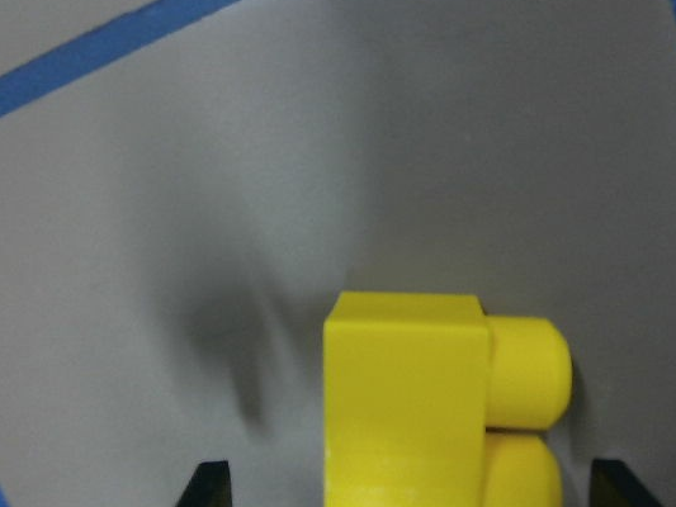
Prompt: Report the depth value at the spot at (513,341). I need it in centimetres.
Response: About 14 centimetres

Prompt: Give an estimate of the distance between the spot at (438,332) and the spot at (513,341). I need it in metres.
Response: About 0.02 metres

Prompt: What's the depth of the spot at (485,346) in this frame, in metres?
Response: About 0.13 metres

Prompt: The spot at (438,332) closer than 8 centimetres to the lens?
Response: Nope

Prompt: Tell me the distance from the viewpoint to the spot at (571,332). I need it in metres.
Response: About 0.16 metres

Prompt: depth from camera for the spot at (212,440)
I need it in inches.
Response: About 7 inches

